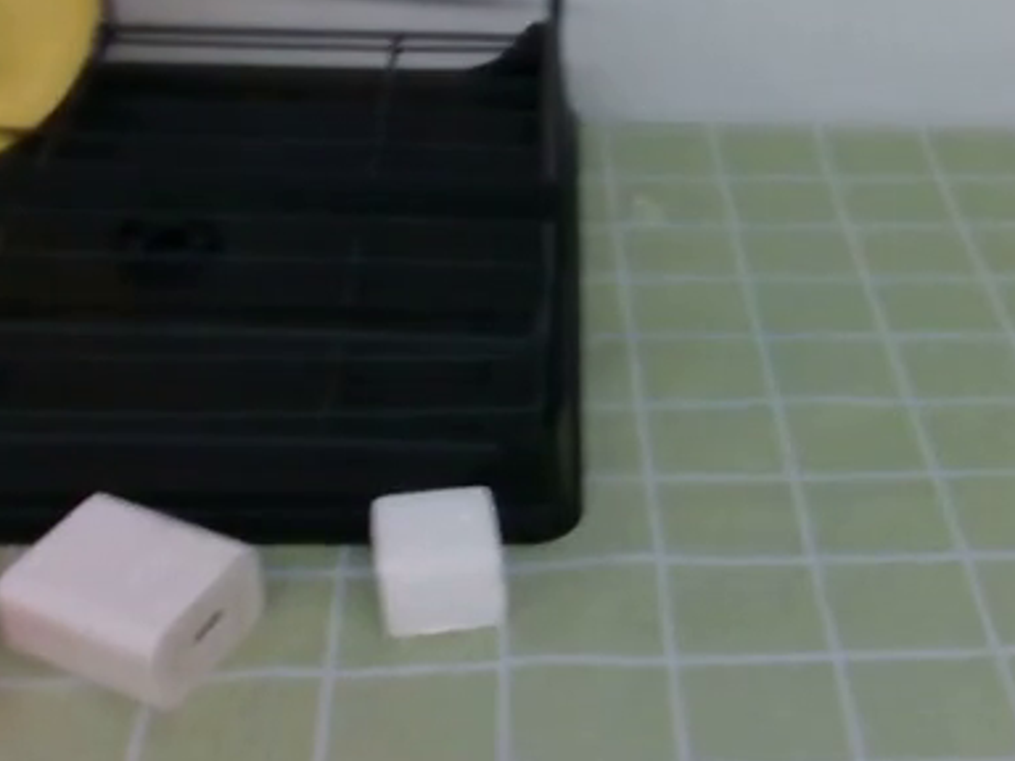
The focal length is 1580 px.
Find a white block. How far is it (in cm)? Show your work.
Position in the image: (133, 601)
Edges: (25, 555), (238, 641)
Apparent size = sqrt((238 - 25)**2 + (641 - 555)**2) = 230 px
True size ~ 6.4 cm
Depth = focal length * true size / apparent size = 1580 * 6.4 / 230 = 44.0 cm
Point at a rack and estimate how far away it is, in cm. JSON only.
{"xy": [257, 297], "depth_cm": 57.7}
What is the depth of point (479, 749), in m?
0.448
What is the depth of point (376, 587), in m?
0.492
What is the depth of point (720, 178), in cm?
71.9
